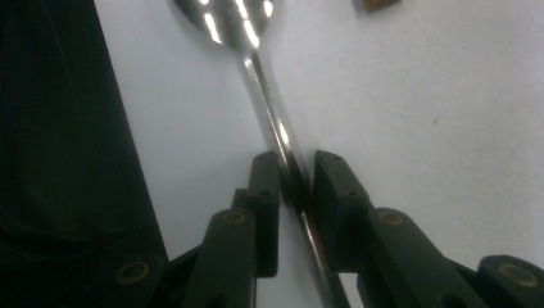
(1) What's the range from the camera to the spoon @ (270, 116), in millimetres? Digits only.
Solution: 107
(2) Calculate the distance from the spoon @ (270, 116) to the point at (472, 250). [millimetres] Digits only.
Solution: 103
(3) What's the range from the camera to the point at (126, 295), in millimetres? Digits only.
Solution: 49
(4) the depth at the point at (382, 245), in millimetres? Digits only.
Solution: 58
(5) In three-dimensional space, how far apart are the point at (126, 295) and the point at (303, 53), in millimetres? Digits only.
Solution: 92
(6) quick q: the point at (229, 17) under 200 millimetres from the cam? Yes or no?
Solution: yes
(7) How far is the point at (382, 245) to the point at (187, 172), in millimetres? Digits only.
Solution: 77
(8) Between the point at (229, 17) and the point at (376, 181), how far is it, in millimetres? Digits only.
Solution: 84
